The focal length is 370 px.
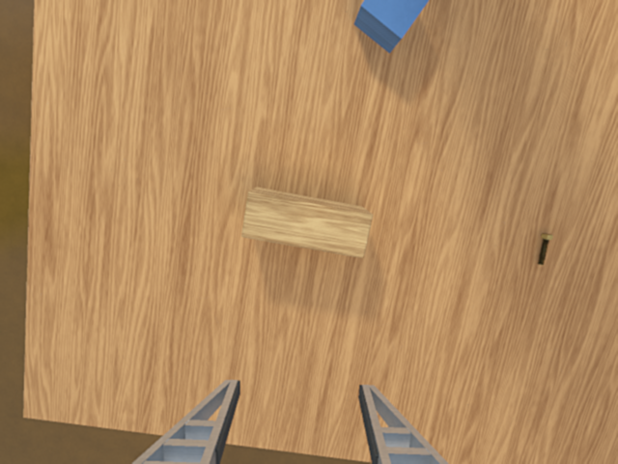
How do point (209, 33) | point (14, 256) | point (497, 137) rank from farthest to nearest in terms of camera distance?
point (14, 256), point (497, 137), point (209, 33)

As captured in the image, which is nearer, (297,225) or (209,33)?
(297,225)

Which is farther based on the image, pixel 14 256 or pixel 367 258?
pixel 14 256

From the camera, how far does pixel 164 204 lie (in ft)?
1.157

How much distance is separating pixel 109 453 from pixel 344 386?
1409 mm

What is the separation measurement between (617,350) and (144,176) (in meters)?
0.514

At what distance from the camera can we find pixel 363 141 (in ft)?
1.133

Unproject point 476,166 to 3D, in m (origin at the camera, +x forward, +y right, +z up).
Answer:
(0.352, 0.159, 0.062)

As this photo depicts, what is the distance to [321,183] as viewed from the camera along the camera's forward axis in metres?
0.352

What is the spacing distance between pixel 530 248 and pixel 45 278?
1.577 feet

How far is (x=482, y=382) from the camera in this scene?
0.394 metres

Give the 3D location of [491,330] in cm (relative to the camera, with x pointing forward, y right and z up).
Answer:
(38.3, 19.0, -10.2)

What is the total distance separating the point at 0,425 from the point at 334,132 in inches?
67.26

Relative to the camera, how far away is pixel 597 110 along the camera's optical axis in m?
0.344

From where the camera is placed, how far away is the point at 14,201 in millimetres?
1189

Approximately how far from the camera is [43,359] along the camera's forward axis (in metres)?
0.380

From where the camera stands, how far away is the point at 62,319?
14.65 inches
